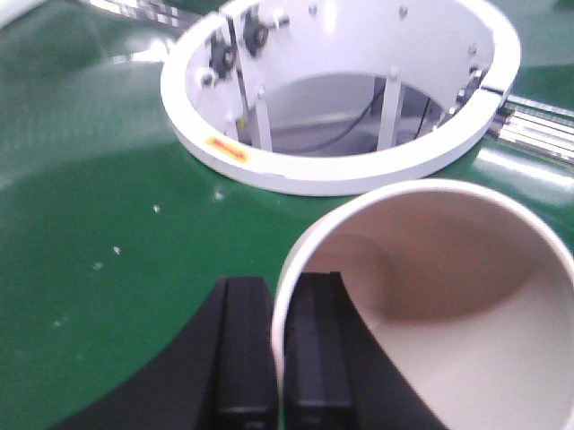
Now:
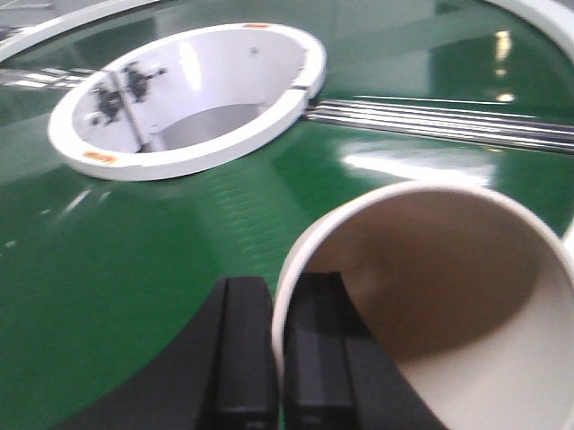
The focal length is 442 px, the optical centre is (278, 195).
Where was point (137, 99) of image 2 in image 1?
[252, 55]
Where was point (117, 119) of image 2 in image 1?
[228, 79]
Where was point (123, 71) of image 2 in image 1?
[244, 18]
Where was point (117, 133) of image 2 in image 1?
[226, 97]
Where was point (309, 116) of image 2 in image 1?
[498, 133]
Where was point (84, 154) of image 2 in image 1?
[208, 141]
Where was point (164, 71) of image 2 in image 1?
[286, 21]
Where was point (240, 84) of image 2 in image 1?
[373, 50]
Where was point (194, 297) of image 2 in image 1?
hidden
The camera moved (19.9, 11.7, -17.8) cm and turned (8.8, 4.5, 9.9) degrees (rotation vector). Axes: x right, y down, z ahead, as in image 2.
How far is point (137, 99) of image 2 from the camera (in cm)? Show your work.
In image 1: (252, 55)
Lens distortion: small
Corrected for the turn = (252, 55) rotated by (-8.8, -4.5, -9.9) degrees = (201, 135)
Shift in x = 201 - 137 = 64 px
Pixels from centre = 201 - 278 = -77 px
Depth = (focal length * move right - pixels from centre * move ahead) / shift = (442 * 19.9 - (-77) * (-17.8)) / 64 = (8795.8 - 1370.6) / 64 = 7425.2 / 64 = 116.0 cm
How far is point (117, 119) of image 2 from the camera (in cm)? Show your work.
In image 1: (228, 79)
Lens distortion: small
Corrected for the turn = (228, 79) rotated by (-8.8, -4.5, -9.9) degrees = (181, 161)
Shift in x = 181 - 117 = 64 px
Pixels from centre = 181 - 278 = -97 px
Depth = (focal length * move right - pixels from centre * move ahead) / shift = (442 * 19.9 - (-97) * (-17.8)) / 64 = (8795.8 - 1726.6) / 64 = 7069.2 / 64 = 110.5 cm
